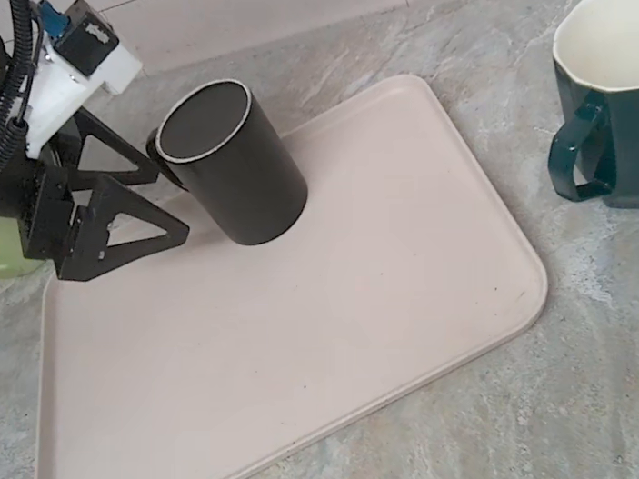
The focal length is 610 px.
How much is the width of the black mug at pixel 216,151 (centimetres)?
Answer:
I'd put it at 7.5 cm.
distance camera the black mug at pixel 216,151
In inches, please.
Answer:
17.0 in.
